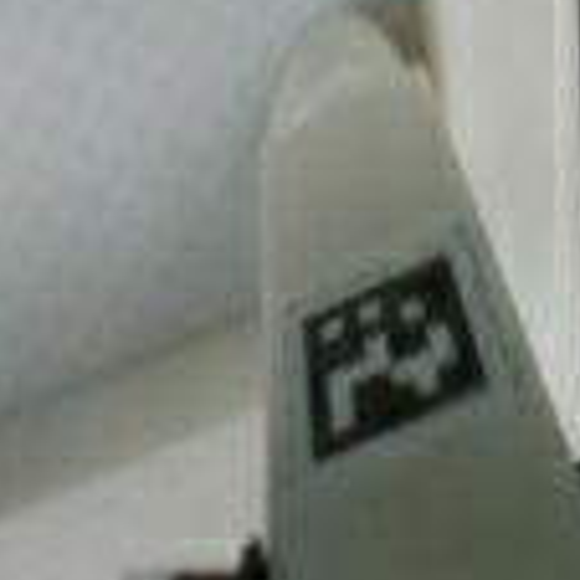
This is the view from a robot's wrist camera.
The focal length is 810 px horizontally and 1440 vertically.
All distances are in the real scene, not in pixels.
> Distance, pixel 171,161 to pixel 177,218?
A string stretched from pixel 171,161 to pixel 177,218 would measure 7mm.
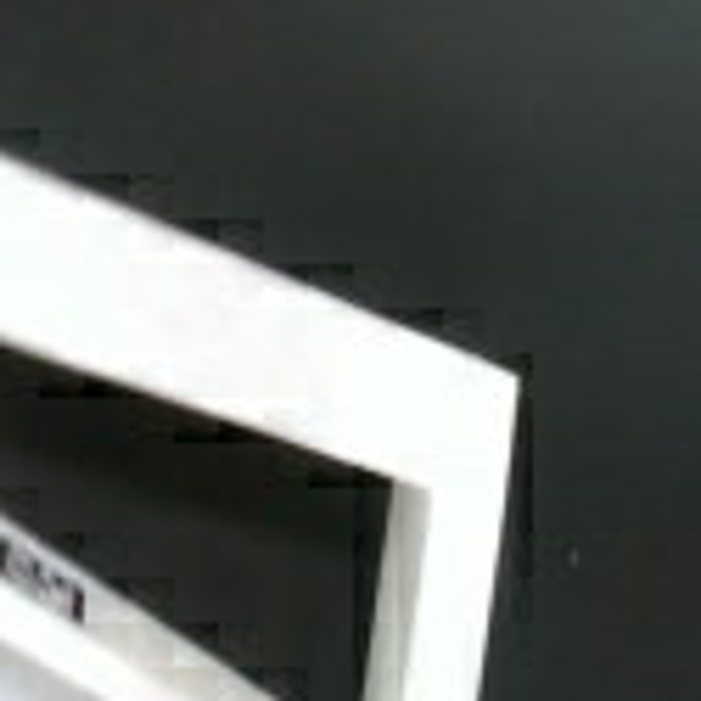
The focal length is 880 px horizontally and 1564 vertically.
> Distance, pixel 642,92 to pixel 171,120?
A string stretched from pixel 642,92 to pixel 171,120 would measure 134mm.
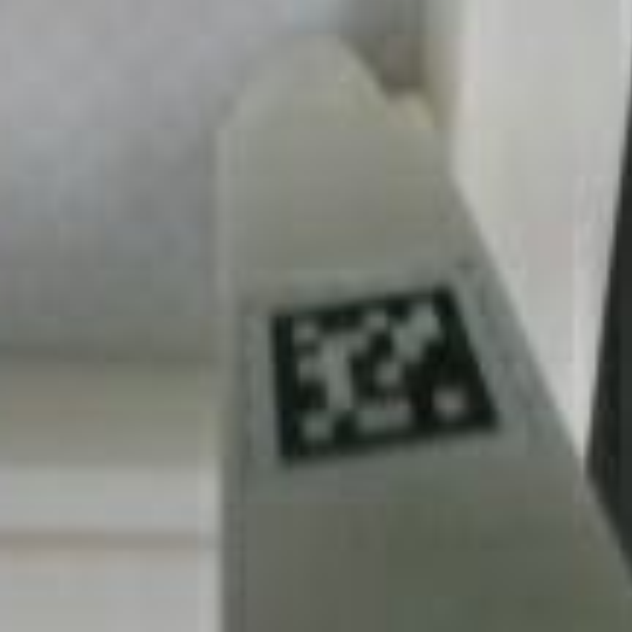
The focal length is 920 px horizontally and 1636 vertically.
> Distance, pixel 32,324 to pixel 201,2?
A string stretched from pixel 32,324 to pixel 201,2 would measure 46mm.
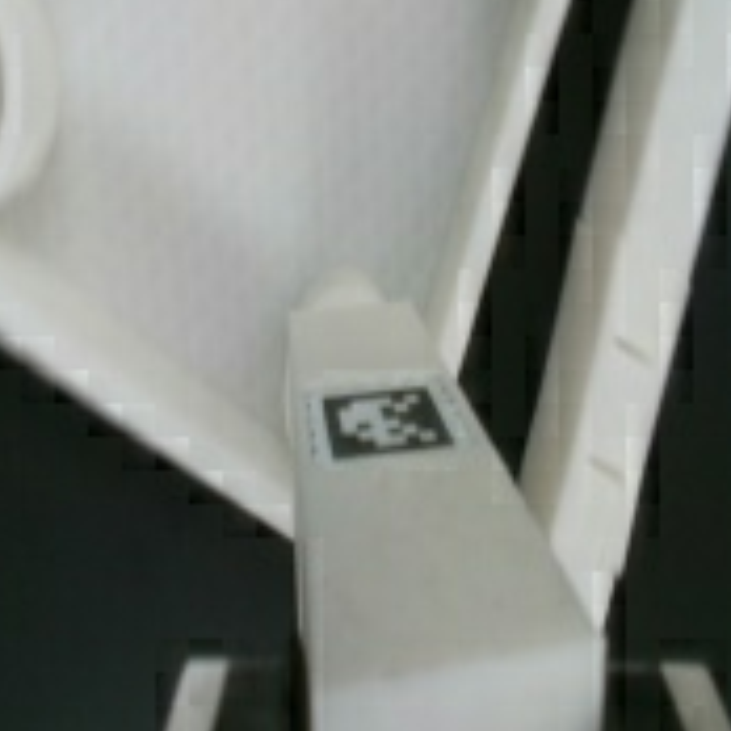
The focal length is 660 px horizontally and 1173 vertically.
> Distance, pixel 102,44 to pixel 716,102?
A string stretched from pixel 102,44 to pixel 716,102 would measure 163mm.
